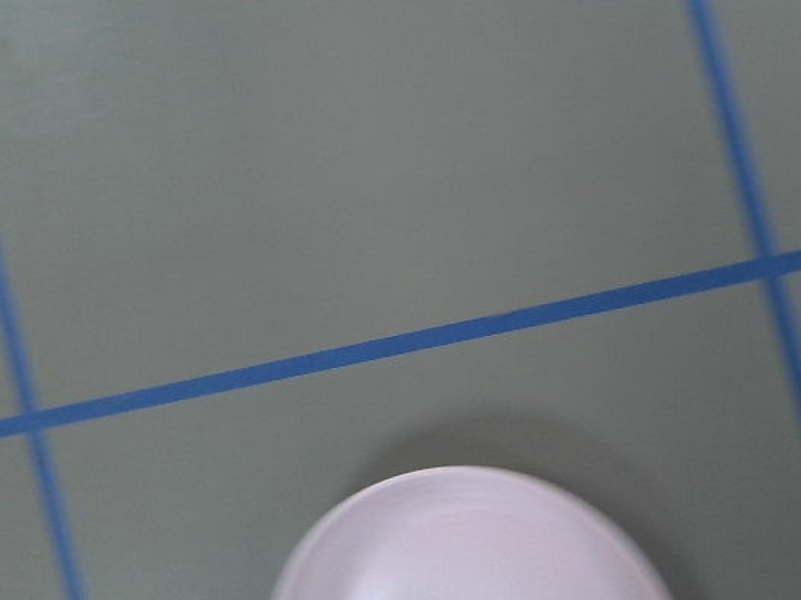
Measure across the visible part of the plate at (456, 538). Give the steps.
Real size: about 16.5 cm
Edges: (304, 538), (627, 538)
Size in the image = 627 - 304 = 323 px
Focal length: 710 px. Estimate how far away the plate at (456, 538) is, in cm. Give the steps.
Distance = focal length * real size / size in the image = 710 * 16.5 / 323 = 36.3 cm
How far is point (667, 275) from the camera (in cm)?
36.4
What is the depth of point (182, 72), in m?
0.398
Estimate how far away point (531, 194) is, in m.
0.374
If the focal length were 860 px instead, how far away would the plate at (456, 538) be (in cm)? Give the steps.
Distance = focal length * real size / size in the image = 860 * 16.5 / 323 = 43.9 cm
